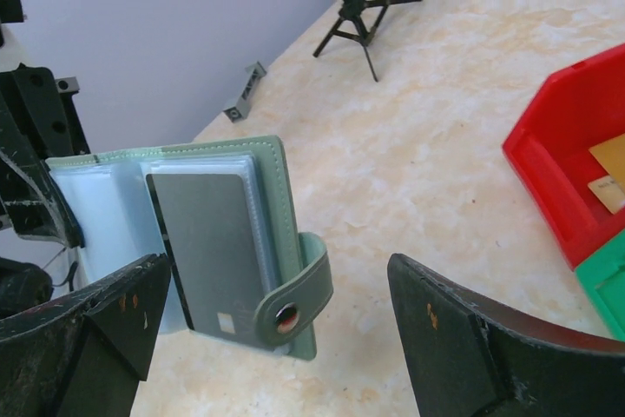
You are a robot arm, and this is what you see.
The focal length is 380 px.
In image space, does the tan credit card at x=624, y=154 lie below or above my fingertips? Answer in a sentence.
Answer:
In the frame, the tan credit card at x=624, y=154 is above the fingertips.
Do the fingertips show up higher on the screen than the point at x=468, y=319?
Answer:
Yes.
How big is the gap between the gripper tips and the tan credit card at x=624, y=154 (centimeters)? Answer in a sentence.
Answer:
The tan credit card at x=624, y=154 is 28.1 centimeters away.
